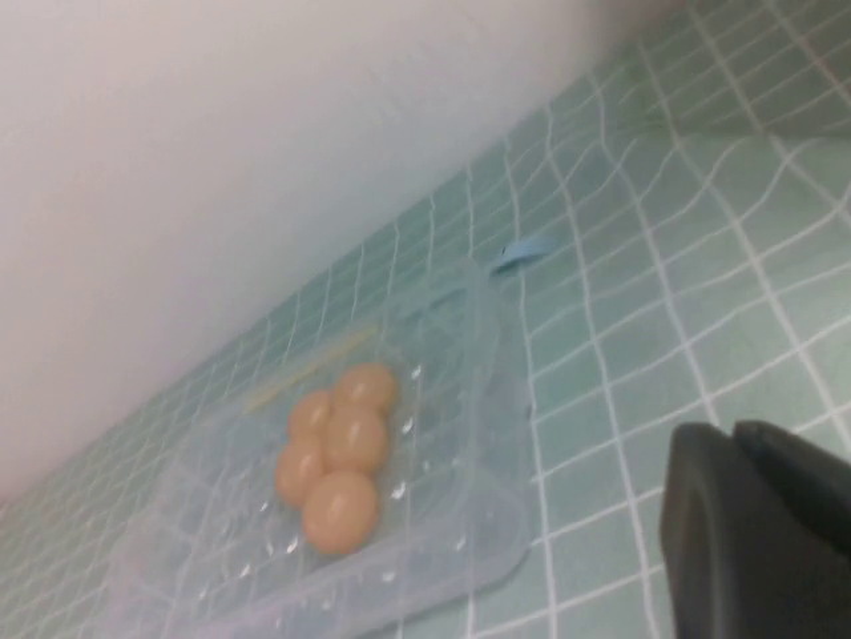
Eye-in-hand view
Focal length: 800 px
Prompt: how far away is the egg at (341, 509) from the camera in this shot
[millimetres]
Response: The egg at (341, 509) has a depth from the camera of 462 mm.

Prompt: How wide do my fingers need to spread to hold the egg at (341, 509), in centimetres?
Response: For the egg at (341, 509), the width is 4.6 cm.

